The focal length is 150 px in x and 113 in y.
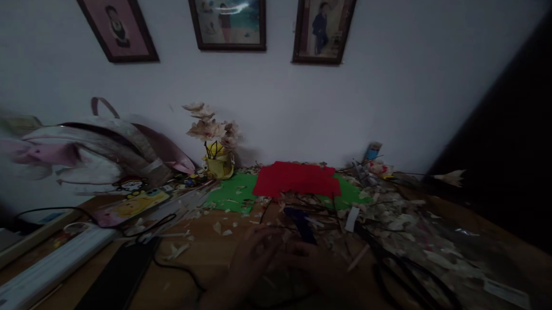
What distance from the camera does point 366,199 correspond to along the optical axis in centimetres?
49.9

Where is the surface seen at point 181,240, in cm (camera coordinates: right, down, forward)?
(-21.9, 26.2, 34.5)

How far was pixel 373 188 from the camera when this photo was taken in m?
0.57

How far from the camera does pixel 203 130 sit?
1.149 ft

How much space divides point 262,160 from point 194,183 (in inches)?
11.65

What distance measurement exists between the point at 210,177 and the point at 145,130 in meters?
0.38

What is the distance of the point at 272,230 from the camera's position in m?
0.27

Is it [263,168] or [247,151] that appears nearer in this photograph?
[263,168]

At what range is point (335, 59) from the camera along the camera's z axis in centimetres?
46.3

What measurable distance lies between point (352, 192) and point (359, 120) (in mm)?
377

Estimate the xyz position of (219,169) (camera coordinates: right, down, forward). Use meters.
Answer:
(-0.220, 0.073, 0.571)

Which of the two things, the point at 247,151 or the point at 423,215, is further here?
the point at 247,151

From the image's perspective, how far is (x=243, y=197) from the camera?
19.48 inches

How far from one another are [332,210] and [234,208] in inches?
11.42

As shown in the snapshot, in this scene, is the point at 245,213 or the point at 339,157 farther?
the point at 339,157

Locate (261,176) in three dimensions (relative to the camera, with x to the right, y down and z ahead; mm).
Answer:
(-58, 107, 571)

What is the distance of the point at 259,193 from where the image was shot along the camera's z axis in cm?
51.0

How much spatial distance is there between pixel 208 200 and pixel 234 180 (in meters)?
0.13

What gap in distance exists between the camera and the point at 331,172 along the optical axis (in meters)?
0.60

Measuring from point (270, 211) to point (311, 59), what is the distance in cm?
63.4

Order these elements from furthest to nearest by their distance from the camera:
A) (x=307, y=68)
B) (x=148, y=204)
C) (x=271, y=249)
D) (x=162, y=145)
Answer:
(x=162, y=145)
(x=307, y=68)
(x=148, y=204)
(x=271, y=249)

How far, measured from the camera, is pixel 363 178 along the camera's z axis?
1.937 feet

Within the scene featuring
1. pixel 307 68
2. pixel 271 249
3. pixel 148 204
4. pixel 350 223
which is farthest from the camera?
pixel 307 68
